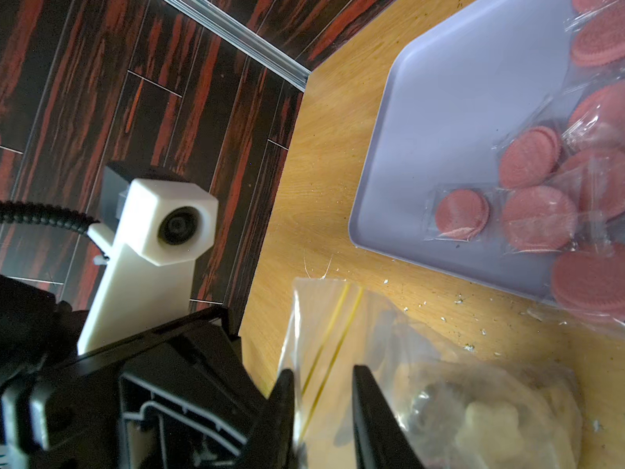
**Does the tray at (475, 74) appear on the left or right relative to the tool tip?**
right

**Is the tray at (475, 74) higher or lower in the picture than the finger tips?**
higher

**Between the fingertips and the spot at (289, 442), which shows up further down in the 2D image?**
the spot at (289, 442)

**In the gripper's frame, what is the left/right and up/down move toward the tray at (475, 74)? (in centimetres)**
right 16 centimetres, then up 10 centimetres

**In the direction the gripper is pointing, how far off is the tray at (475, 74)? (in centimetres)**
25 centimetres

